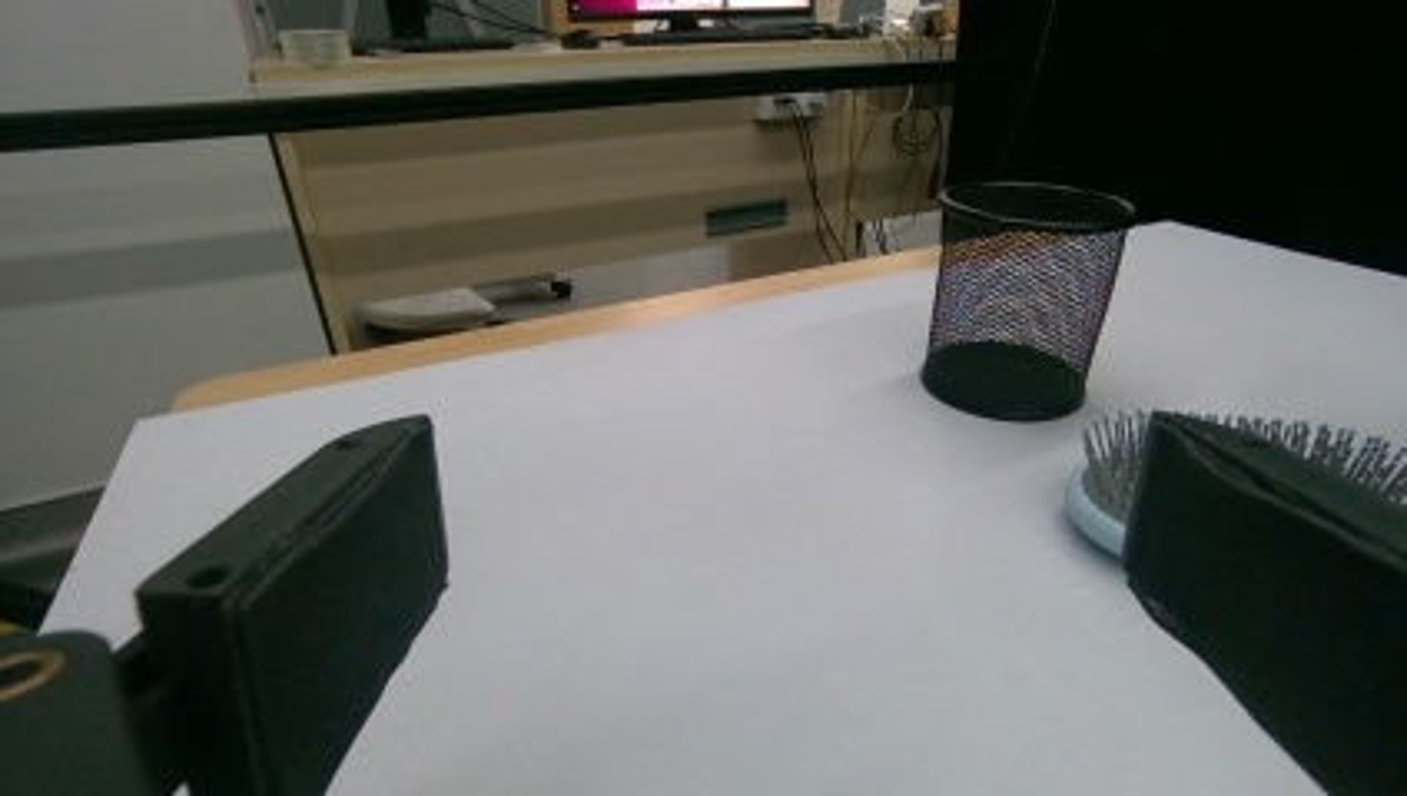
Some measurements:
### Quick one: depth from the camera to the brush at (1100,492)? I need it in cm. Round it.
28cm

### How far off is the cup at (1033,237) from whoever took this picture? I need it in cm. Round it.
31cm

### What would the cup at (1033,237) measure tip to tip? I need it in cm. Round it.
13cm

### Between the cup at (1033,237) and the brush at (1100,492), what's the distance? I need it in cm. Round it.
11cm

